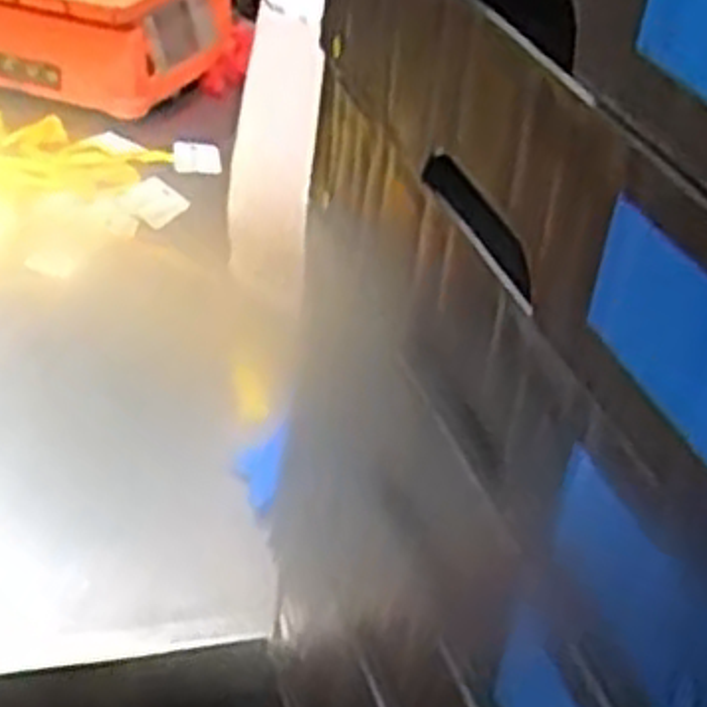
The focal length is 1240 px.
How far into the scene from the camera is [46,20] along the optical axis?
1310 mm

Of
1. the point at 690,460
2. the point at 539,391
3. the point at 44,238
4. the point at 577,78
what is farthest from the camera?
the point at 44,238

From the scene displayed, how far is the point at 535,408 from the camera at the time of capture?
19.7 cm

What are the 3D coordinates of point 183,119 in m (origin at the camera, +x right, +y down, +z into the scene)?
(-0.199, -0.271, 1.483)

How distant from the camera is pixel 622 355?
6.47 inches

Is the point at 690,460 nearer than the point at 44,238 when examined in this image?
Yes

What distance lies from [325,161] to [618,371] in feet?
0.482

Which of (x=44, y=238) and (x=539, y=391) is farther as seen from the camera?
(x=44, y=238)

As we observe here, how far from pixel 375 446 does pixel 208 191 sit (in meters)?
0.960

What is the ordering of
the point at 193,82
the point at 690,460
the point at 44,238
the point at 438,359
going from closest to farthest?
the point at 690,460, the point at 438,359, the point at 44,238, the point at 193,82

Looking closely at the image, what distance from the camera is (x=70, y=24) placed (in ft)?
4.262

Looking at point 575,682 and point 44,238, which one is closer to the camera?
point 575,682

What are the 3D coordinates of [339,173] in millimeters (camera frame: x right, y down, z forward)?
(-3, -41, 293)

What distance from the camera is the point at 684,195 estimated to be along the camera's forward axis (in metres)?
0.148

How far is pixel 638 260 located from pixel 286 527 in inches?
7.94

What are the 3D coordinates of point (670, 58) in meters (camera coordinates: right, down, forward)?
(0.036, -0.033, 0.144)

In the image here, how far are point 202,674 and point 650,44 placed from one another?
573mm

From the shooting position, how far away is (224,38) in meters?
1.515

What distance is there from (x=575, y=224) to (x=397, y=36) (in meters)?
0.081

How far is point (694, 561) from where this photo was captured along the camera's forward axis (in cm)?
15.4

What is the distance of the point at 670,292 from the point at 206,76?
54.53 inches

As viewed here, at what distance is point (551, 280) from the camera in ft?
0.619

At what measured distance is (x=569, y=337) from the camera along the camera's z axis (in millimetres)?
181
